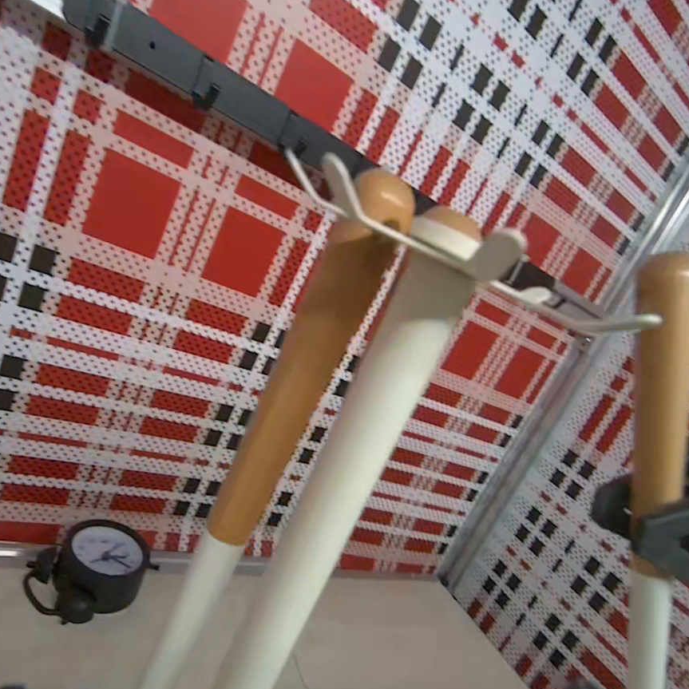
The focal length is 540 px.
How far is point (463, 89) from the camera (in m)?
0.544
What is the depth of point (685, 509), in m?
0.212
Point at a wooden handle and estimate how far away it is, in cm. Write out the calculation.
Pixel: (669, 288)
Endpoints: (663, 505), (671, 253)
Span in the image = sqrt((671 - 663)^2 + (505 - 253)^2) = 252 px
Actual span ≈ 9.3 cm
Depth = focal length * actual span / span in the image = 540 * 9.3 / 252 = 19.9 cm
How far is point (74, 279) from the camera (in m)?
0.484
